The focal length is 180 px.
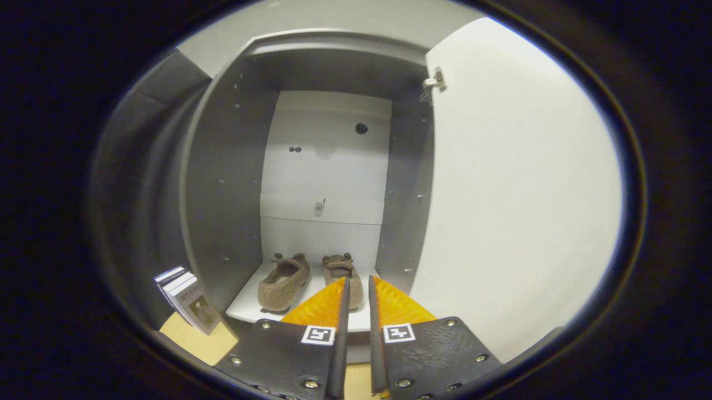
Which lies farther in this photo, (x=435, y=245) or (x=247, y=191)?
(x=247, y=191)

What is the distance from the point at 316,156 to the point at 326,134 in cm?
8.3

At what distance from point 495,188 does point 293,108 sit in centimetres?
58.1

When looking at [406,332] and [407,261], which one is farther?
[407,261]

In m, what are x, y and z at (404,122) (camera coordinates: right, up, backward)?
(0.111, 0.248, -0.410)

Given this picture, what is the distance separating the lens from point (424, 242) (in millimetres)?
298

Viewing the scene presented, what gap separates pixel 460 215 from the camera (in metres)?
0.217

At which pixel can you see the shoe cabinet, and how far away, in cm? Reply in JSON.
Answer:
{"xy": [222, 183], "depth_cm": 27.9}

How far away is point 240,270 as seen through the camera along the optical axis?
34.4 cm

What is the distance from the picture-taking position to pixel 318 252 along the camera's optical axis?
21.35 inches

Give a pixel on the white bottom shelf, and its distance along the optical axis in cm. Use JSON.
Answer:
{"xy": [245, 305], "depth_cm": 27.9}

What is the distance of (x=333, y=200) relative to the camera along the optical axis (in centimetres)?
53.1

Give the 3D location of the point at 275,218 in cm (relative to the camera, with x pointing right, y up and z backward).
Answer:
(-25.8, -3.9, -50.8)

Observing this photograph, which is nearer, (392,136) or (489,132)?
(489,132)

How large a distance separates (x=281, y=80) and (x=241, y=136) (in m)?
0.246

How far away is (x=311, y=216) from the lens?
52.7cm

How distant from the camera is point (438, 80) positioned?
0.777 ft

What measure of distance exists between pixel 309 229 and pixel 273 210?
0.425 ft

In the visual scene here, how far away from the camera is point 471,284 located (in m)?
0.177

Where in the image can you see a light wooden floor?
[206, 344]
